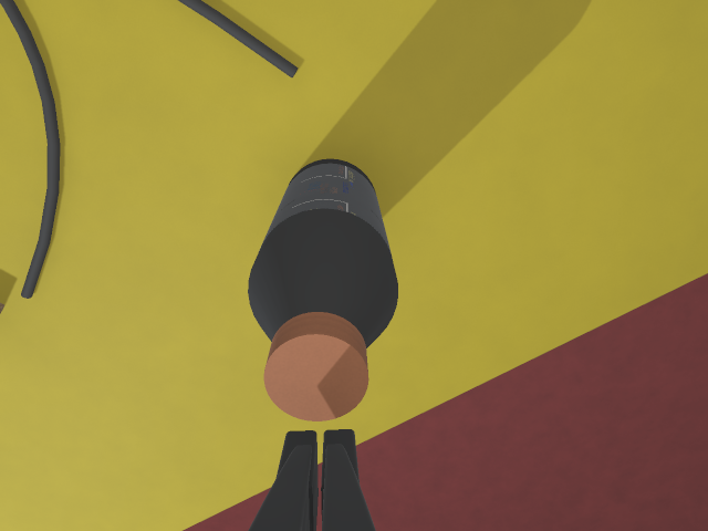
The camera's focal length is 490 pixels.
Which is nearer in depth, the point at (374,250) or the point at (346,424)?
The point at (374,250)
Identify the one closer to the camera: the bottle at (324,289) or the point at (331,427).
The bottle at (324,289)
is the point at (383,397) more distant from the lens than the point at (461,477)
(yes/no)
No
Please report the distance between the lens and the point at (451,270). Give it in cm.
About 32.8 centimetres
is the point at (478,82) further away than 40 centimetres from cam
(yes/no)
No
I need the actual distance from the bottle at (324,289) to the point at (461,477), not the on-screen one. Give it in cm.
About 143.2 centimetres
